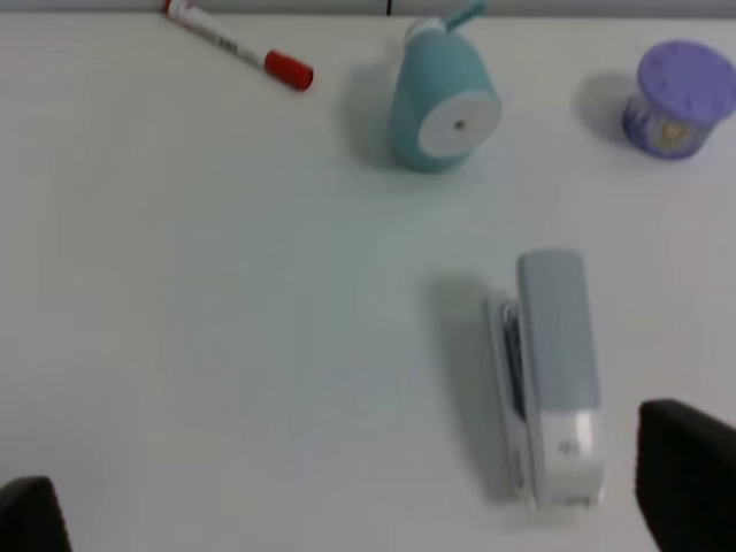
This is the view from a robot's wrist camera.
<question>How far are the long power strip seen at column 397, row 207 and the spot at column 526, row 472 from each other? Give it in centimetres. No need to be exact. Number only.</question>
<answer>No long power strip in this image.</answer>
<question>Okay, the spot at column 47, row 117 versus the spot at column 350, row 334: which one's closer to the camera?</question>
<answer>spot at column 350, row 334</answer>
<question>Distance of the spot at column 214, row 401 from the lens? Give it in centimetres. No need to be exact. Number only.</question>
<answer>42</answer>
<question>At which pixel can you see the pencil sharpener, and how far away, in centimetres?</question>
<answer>column 443, row 98, 42 centimeters</answer>
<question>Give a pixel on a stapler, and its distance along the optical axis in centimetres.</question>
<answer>column 554, row 375, 37 centimeters</answer>
